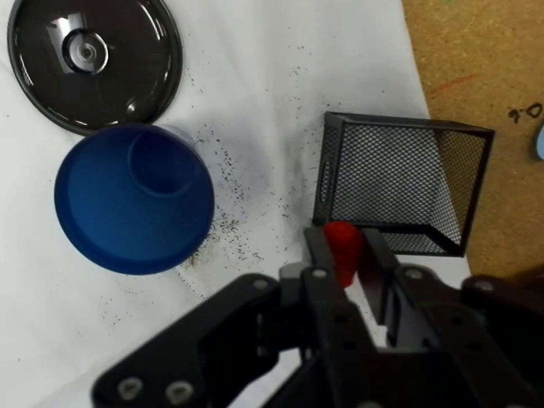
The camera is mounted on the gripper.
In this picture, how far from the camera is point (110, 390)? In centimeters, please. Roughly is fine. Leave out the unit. 8
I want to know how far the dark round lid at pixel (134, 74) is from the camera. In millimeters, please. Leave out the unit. 310
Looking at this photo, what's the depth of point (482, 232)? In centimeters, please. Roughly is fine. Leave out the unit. 39
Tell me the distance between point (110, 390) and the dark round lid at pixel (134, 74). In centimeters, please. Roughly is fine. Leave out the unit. 27
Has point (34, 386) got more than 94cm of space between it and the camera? no
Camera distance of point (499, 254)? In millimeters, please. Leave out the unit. 401
